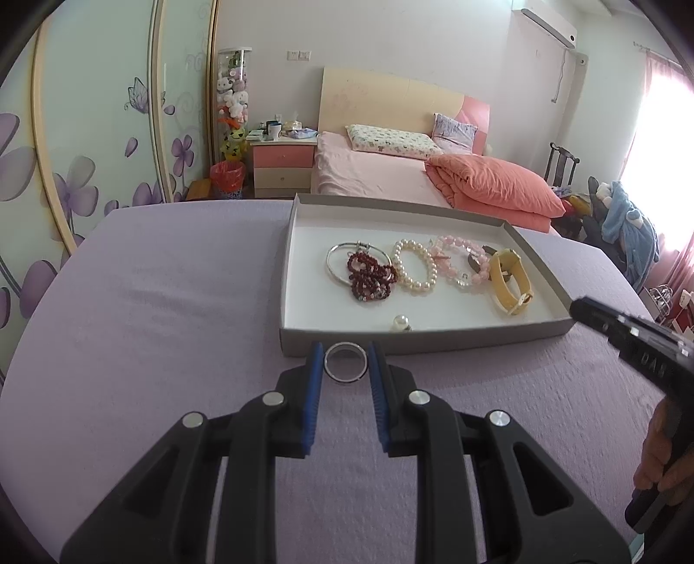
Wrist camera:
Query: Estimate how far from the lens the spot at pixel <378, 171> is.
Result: Roughly 135.4 cm
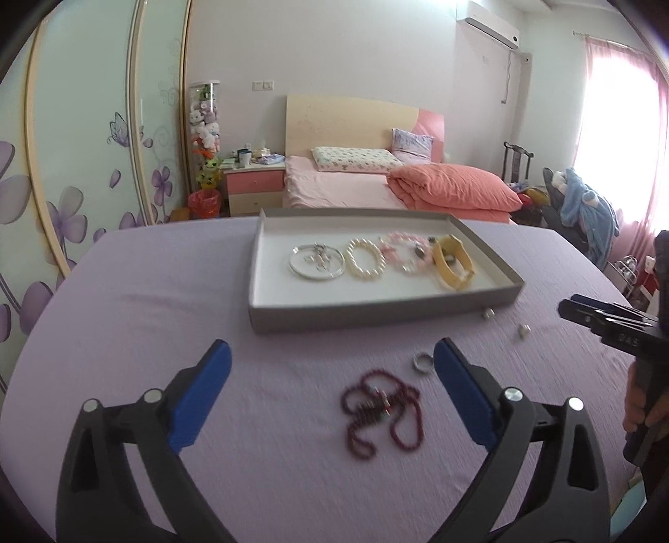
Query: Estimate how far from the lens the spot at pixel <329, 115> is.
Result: Roughly 183.5 cm
